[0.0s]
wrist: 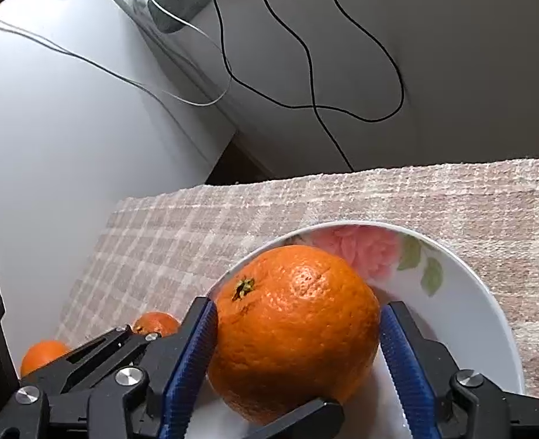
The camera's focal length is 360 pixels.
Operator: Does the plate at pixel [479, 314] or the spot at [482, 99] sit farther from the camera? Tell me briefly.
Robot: Farther: the spot at [482, 99]
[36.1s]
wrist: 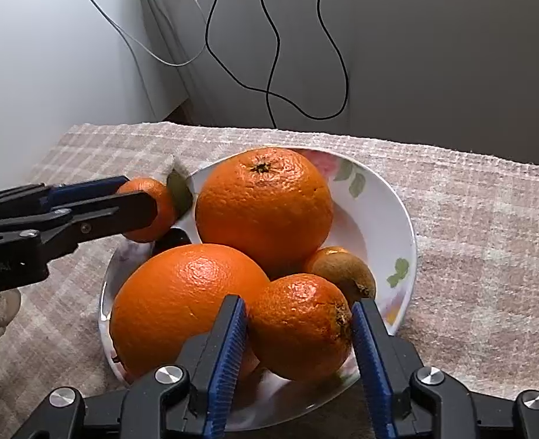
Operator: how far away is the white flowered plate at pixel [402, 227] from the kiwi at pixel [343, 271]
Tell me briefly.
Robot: Roughly 4.4 centimeters in a straight line.
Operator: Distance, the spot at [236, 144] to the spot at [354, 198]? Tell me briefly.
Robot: Straight line: 15.7 centimeters.
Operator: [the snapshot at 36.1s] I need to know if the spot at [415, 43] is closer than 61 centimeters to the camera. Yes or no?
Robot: Yes.
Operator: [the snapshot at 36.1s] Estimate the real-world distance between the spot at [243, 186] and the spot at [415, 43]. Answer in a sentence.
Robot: It comes to 41.9 centimeters.
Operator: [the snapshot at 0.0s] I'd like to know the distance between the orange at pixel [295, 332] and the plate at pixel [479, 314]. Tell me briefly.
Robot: Straight line: 6.2 centimeters.
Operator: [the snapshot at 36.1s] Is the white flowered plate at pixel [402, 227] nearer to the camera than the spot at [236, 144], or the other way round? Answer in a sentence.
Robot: The closer one is the white flowered plate at pixel [402, 227].
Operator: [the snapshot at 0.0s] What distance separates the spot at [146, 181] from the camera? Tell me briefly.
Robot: About 60.3 centimeters.
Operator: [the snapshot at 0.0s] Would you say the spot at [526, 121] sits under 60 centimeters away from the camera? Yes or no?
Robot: Yes.
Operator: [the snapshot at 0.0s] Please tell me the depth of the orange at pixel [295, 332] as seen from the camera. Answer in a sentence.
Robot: It's about 10.8 centimeters away.
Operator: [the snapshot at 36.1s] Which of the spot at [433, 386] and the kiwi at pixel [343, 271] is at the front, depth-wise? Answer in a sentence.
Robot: The nearer one is the spot at [433, 386].
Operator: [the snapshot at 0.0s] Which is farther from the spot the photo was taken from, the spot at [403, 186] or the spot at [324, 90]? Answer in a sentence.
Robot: It's the spot at [324, 90].
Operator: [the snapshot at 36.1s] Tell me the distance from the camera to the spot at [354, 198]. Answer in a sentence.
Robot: I'd say 20.2 centimeters.
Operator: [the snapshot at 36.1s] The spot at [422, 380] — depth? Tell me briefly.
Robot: 7.4 centimeters from the camera.
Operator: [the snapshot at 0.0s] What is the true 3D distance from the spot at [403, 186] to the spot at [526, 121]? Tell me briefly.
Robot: About 36.5 centimeters apart.
